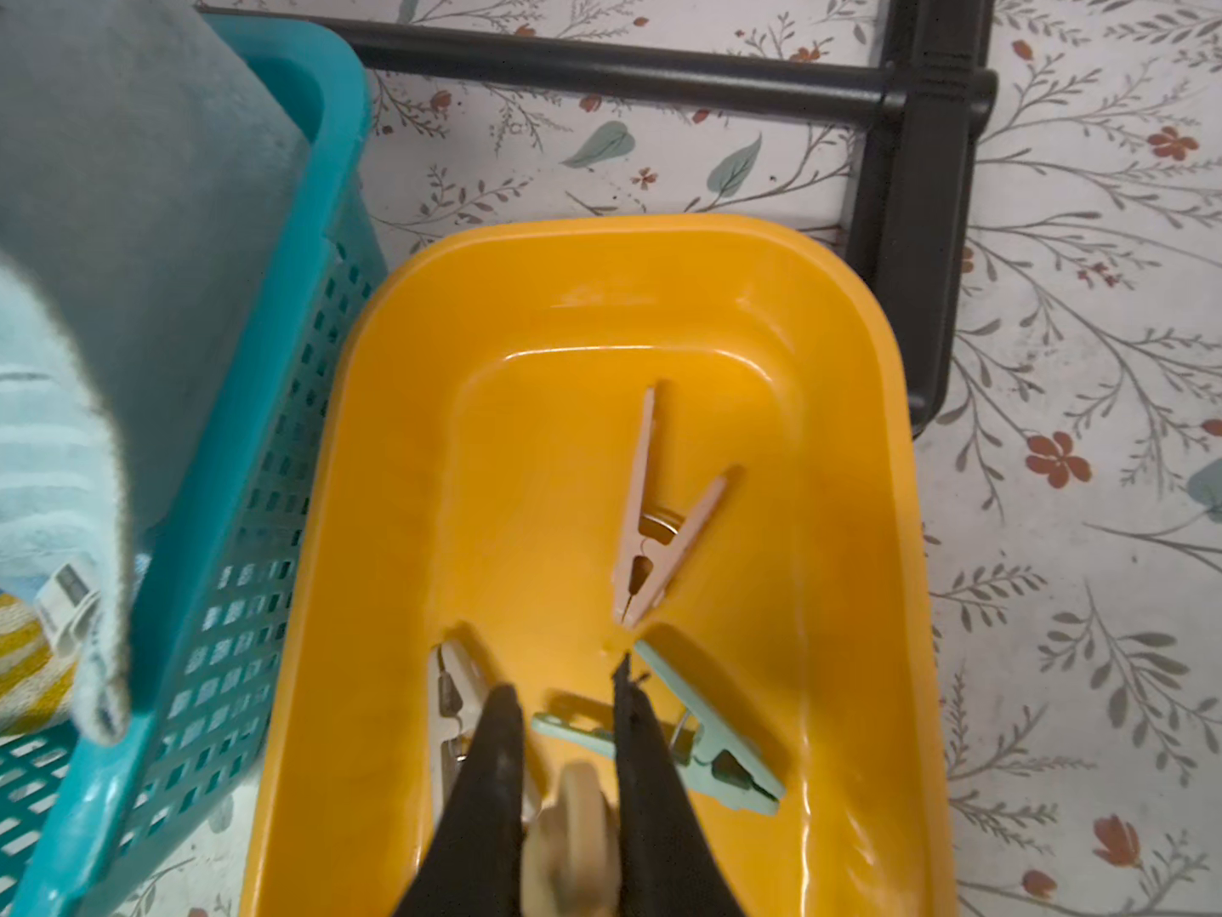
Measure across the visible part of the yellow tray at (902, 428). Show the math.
Real size ≈ 16.1 cm
Edges: (298, 567), (925, 567)
Size in pixels = 925 - 298 = 627 px
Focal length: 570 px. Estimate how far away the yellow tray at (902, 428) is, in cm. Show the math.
Distance from the camera = focal length · real size / size in pixels = 570 · 16.1 / 627 = 14.6 cm
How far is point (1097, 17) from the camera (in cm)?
23.9
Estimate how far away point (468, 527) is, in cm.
22.0
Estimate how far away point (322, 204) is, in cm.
15.0
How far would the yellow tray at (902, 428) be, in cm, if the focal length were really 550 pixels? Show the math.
Distance from the camera = focal length · real size / size in pixels = 550 · 16.1 / 627 = 14.1 cm
